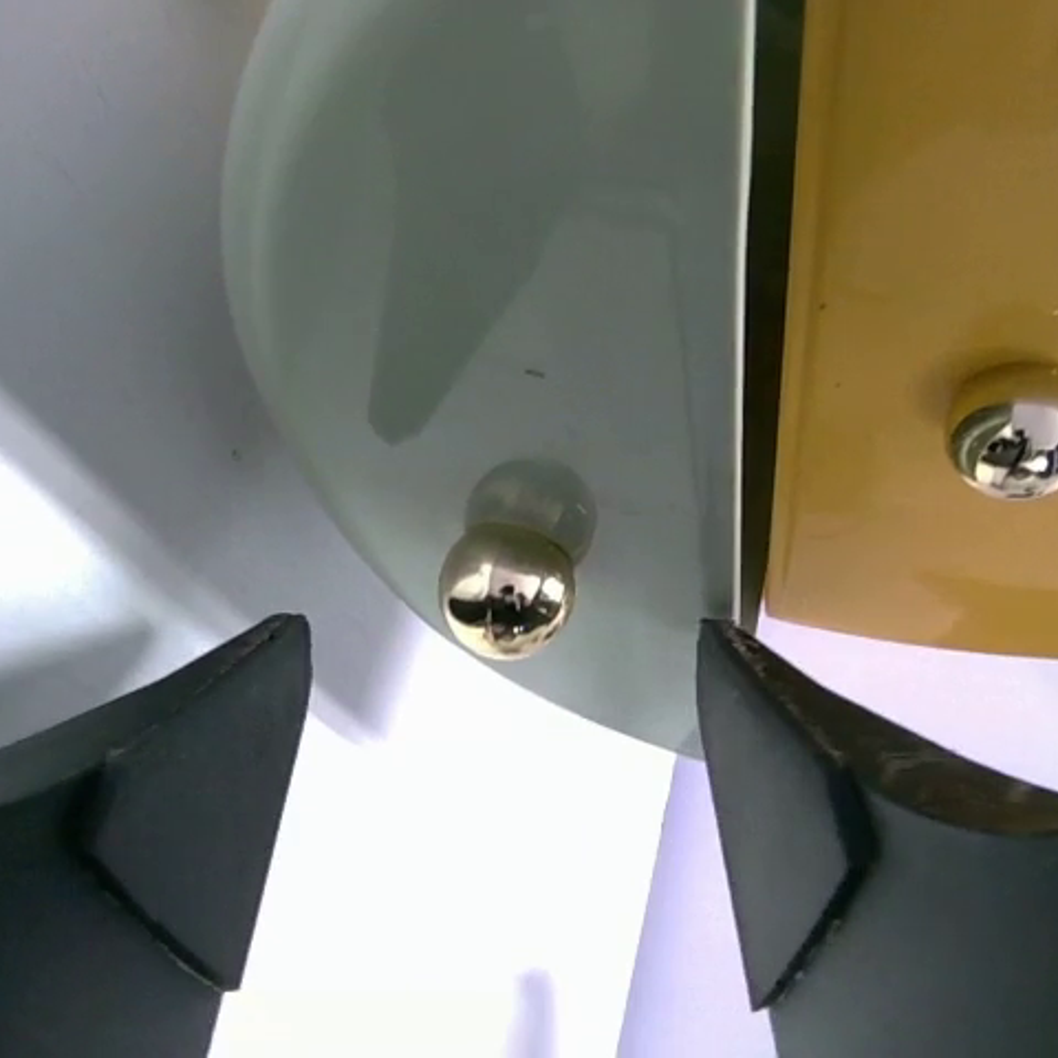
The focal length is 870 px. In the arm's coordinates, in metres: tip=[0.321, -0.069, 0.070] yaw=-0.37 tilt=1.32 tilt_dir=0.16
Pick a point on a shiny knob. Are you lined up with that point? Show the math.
Shiny knob: at (508, 589)
Going straight down, the gripper lands at: (202, 591)
Gap right in the picture ≈ -0.008 m (measured parallel to the ground, though from here the point appears right of the landing spot)
Gap up in the picture ≈ 0.013 m
Picture right, in the arm's axes = (cos(yaw), sin(yaw)) = (cos(-0.37), sin(-0.37)) = (0.932, -0.362)
Picture up, in the arm's axes = (-sin(yaw), cos(yaw)) = (0.362, 0.932)
Move = gap right * picture right + gap up * picture up = -0.008 * (0.932, -0.362) + 0.013 * (0.362, 0.932) = (-0.003, 0.015) m
Target = tip + move = (0.321, -0.069) + (-0.003, 0.015) = (0.318, -0.054) m
Length of the move = sqrt((-0.003)^2 + 0.015^2) = 0.015 m
Lined up (within 0.02 m)? 0.015 < 0.02, so yes
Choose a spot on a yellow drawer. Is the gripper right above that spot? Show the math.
Yellow drawer: at (946, 331)
Going straight down, the gripper lands at: (202, 591)
Gap right in the picture ≈ 0.030 m
Gap up in the picture ≈ 0.050 m
Picture right, in the arm's axes = (cos(yaw), sin(yaw)) = (cos(-0.37), sin(-0.37)) = (0.932, -0.362)
Picture up, in the arm's axes = (-sin(yaw), cos(yaw)) = (0.362, 0.932)
Move = gap right * picture right + gap up * picture up = 0.030 * (0.932, -0.362) + 0.050 * (0.362, 0.932) = (0.046, 0.036) m
Target = tip + move = (0.321, -0.069) + (0.046, 0.036) = (0.367, -0.033) m
Length of the move = sqrt(0.046^2 + 0.036^2) = 0.058 m
Lined up (within 0.02 m)? 0.058 >= 0.02, so no
